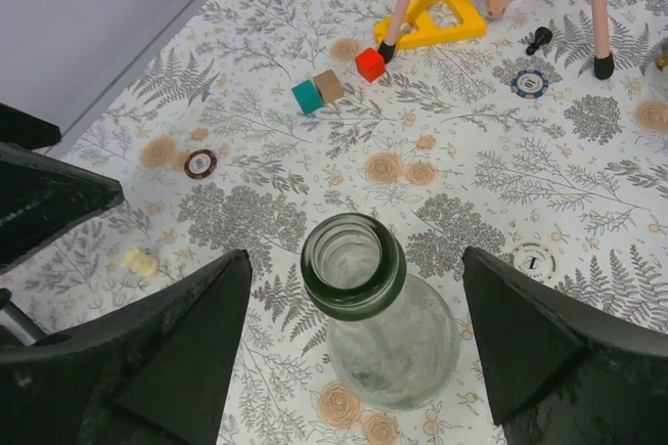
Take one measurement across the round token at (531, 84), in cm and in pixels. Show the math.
True size ≈ 4.0 cm
Endpoints: (510, 84), (547, 84)
Size in the image = 547 - 510 = 37 px
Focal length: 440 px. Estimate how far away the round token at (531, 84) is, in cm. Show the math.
Distance = focal length · true size / size in the image = 440 · 4.0 / 37 = 47.6 cm
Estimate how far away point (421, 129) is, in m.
0.49
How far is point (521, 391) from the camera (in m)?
0.10
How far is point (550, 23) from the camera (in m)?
0.53
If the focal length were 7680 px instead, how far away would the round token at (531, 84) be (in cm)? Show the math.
Distance = focal length · true size / size in the image = 7680 · 4.0 / 37 = 830.3 cm
